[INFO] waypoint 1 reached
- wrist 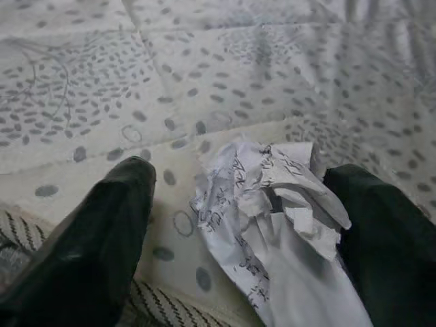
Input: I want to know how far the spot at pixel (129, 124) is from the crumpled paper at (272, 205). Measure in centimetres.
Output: 9.1
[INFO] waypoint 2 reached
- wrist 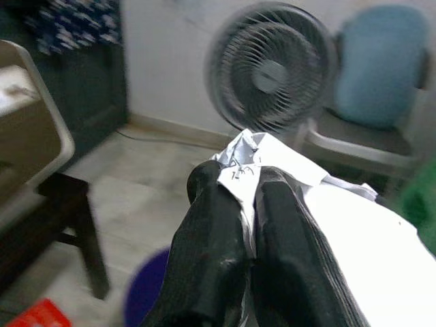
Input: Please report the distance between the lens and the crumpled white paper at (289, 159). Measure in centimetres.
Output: 10.1
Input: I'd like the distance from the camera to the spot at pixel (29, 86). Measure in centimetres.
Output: 45.6
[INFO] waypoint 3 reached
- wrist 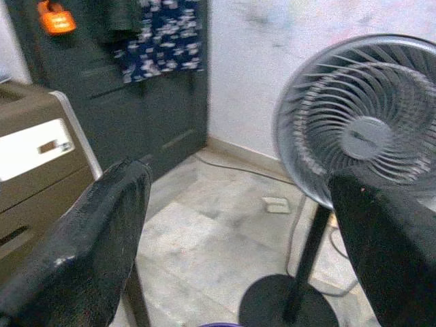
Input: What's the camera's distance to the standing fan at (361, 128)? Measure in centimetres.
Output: 38.2
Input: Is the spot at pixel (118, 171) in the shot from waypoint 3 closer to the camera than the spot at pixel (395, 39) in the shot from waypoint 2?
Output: Yes.
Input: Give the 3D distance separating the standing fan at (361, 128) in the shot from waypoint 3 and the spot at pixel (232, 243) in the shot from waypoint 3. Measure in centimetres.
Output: 76.7
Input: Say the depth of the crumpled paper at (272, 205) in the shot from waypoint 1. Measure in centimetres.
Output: 7.8
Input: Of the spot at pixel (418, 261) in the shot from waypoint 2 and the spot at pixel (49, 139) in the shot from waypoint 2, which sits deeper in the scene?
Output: spot at pixel (49, 139) in the shot from waypoint 2
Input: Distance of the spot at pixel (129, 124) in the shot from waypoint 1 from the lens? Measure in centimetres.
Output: 13.9
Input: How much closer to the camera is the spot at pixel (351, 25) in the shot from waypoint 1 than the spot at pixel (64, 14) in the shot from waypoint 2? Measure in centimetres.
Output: 71.1
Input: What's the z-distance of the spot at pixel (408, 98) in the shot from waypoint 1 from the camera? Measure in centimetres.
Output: 20.2
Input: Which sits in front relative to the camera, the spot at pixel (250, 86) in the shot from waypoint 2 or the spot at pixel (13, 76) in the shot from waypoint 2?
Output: spot at pixel (13, 76) in the shot from waypoint 2
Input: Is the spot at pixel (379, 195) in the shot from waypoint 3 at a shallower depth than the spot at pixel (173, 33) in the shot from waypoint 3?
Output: Yes.
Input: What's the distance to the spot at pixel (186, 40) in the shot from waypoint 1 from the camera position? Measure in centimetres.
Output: 19.4
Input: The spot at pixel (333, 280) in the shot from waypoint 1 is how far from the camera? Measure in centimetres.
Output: 6.7
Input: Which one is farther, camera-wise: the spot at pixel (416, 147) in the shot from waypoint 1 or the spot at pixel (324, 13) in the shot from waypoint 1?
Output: spot at pixel (324, 13) in the shot from waypoint 1
